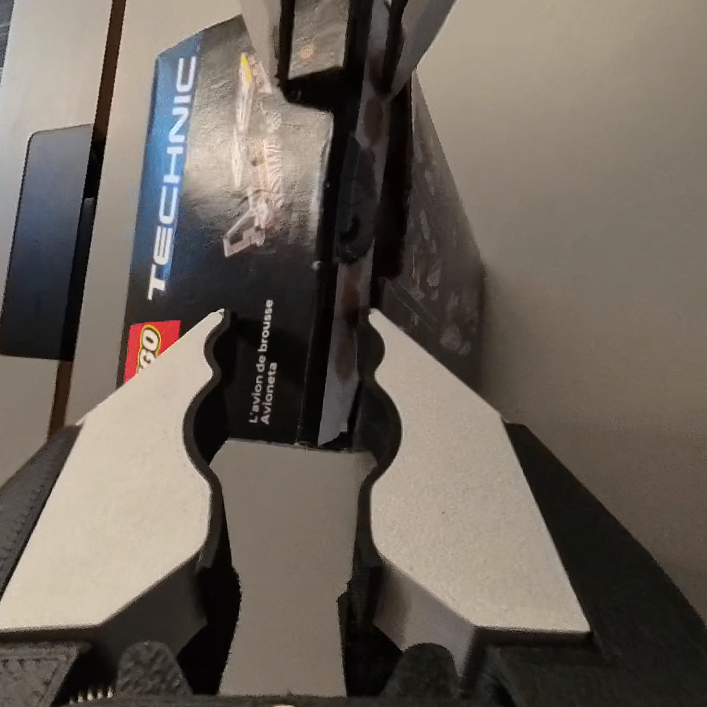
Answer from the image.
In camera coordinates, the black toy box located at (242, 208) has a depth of 16 cm.
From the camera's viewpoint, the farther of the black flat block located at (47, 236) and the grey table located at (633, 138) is the black flat block.
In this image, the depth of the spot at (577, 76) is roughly 42 cm.
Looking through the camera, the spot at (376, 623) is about 8 cm away.
